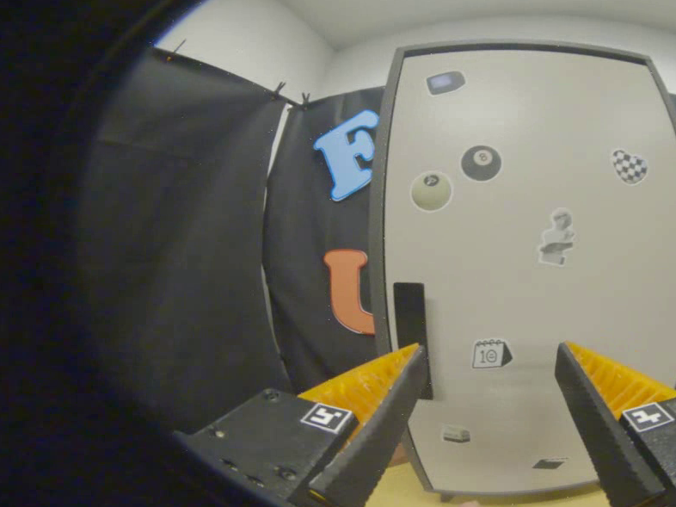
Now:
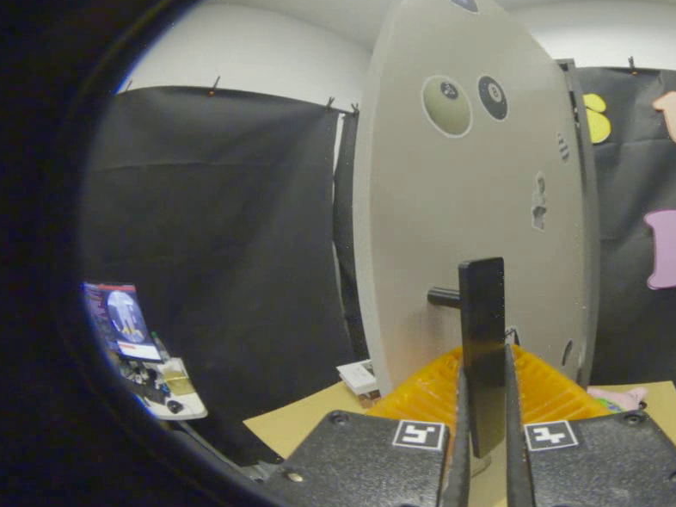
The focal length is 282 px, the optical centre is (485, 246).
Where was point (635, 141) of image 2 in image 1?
hidden
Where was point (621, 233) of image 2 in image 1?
hidden
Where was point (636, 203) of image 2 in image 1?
hidden
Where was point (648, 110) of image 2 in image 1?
hidden
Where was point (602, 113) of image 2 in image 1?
hidden
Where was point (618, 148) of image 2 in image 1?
hidden
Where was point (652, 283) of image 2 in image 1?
hidden
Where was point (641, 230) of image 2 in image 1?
hidden
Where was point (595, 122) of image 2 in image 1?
hidden
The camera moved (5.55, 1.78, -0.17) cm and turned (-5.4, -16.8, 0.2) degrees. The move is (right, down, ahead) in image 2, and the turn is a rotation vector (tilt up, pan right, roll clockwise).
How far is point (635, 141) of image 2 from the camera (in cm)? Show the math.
In image 1: hidden, so can't triangulate
Estimated depth ~ 81.6 cm
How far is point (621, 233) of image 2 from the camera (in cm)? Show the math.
In image 1: hidden, so can't triangulate
Estimated depth ~ 86.1 cm
